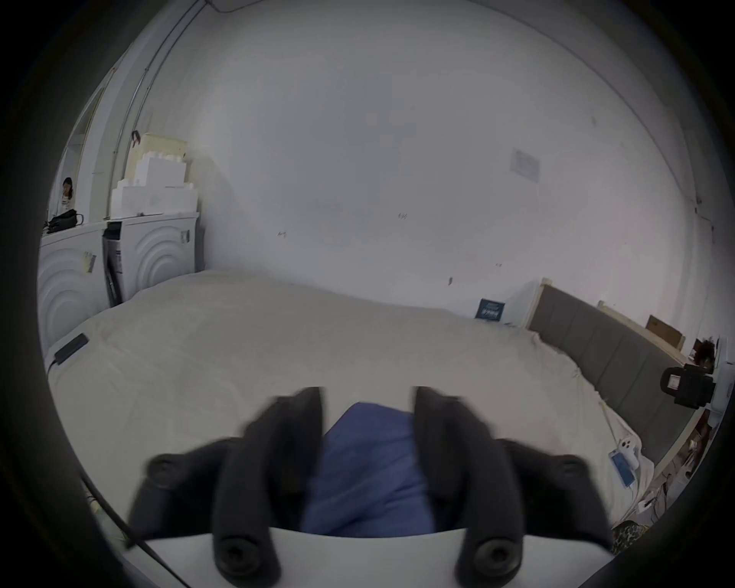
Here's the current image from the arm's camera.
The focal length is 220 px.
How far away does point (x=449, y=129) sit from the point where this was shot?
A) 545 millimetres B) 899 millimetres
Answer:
B)
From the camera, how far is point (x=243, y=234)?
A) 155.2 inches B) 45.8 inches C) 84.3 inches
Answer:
B)
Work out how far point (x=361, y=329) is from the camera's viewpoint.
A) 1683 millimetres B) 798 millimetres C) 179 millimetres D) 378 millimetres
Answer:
B)
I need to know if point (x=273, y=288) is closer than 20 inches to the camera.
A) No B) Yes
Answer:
A)
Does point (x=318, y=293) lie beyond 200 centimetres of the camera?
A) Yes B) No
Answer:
B)
